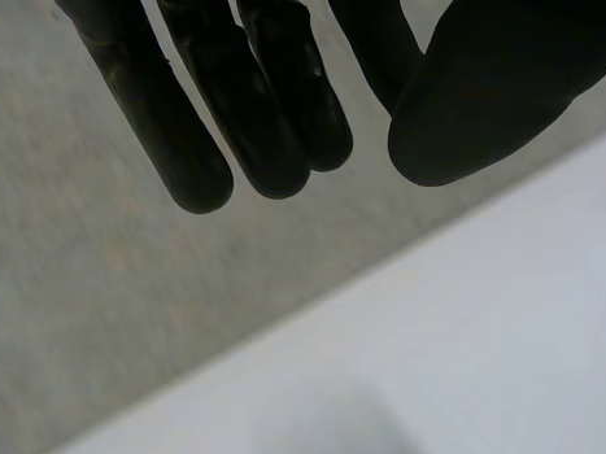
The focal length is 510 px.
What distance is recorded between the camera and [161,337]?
556 mm

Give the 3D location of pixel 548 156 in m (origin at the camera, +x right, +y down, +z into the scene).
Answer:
(0.305, -0.088, 0.610)

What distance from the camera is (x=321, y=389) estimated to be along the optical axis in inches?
17.01

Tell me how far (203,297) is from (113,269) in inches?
3.73

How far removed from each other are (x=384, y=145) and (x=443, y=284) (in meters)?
0.170

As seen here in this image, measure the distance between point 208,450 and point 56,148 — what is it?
309 mm

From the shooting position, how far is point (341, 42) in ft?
1.734

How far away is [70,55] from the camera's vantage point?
479 millimetres

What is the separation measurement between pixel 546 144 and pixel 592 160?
0.056 metres

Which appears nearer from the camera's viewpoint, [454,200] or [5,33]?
[5,33]

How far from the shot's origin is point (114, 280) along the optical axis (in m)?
0.532

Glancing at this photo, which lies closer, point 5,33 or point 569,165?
point 5,33

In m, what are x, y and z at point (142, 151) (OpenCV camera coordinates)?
(-0.158, -0.075, 0.511)

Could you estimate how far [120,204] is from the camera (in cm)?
51.7

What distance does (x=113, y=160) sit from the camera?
50.7 centimetres

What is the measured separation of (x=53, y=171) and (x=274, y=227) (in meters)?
0.222

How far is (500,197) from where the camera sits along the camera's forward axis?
59.9 centimetres

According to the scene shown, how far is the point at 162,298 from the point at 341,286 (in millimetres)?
195

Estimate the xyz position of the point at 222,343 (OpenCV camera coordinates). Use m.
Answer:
(-0.087, 0.127, 0.571)

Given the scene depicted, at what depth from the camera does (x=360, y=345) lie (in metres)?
0.464
